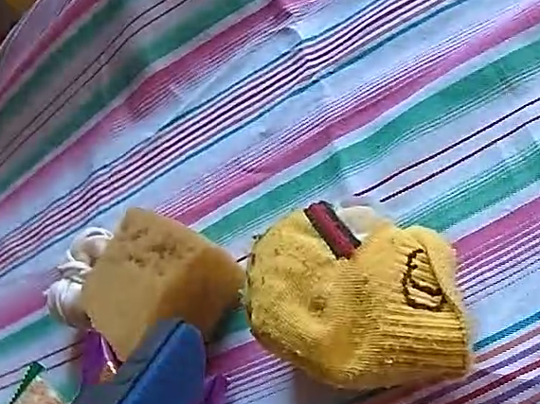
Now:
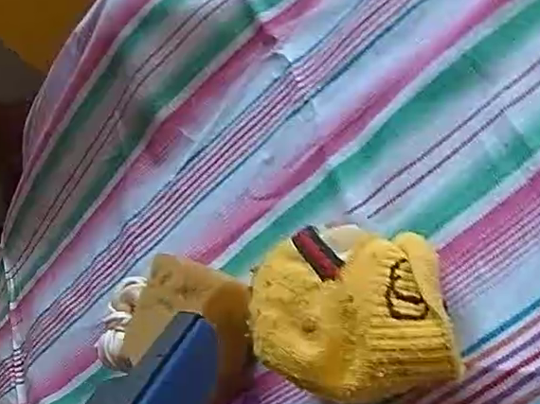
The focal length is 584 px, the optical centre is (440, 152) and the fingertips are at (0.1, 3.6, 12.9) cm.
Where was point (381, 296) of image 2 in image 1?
[398, 283]
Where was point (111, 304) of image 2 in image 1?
[69, 252]
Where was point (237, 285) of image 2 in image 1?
[221, 252]
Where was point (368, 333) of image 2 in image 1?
[381, 318]
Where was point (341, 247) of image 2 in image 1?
[357, 228]
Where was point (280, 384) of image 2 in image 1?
[254, 361]
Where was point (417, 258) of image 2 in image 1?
[434, 251]
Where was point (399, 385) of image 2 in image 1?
[397, 376]
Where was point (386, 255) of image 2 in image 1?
[402, 243]
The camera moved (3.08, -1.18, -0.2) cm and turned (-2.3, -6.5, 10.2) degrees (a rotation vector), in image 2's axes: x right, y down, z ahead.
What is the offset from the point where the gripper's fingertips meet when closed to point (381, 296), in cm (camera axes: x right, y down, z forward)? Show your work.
Same point in image 1: (398, 283)
Lens distortion: small
Corrected for the turn = (398, 283) rotated by (2.3, 6.5, -10.2) degrees = (486, 258)
Shift in x = 486 - 381 = 105 px
Pixels from centre = 486 - 440 = 46 px
Depth = (focal length · move right - pixels from centre · move ahead) / shift = (584 · 3.08 - 46 · (-0.2)) / 105 = (1798.72 - (-9.2)) / 105 = 1807.92 / 105 = 17.2 cm
Right of the camera ≈ -1.8 cm
Down from the camera ≈ 4.4 cm
From the fingertips = (right, down, depth) - fingertips = (-1.8, 4.4, 17.2) - (0.1, 3.6, 12.9) = (-1.9, 0.8, 4.3) cm
Would the fingertips close on that exact spot? no
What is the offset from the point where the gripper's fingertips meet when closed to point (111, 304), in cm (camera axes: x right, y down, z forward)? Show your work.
Same point in image 1: (69, 252)
Lens distortion: large, but it mostly cancels out here
Corrected for the turn = (69, 252) rotated by (2.3, 6.5, -10.2) degrees = (178, 277)
Shift in x = 178 - 111 = 67 px
Pixels from centre = 178 - 440 = -262 px
Depth = (focal length · move right - pixels from centre · move ahead) / shift = (584 · 3.08 - (-262) · (-0.2)) / 67 = (1798.72 - 52.4) / 67 = 1746.32 / 67 = 26.1 cm
Right of the camera ≈ -17.1 cm
Down from the camera ≈ 7.9 cm
From the fingertips = (right, down, depth) - fingertips = (-17.1, 7.9, 26.1) - (0.1, 3.6, 12.9) = (-17.2, 4.3, 13.2) cm
Would the fingertips close on that exact spot? no
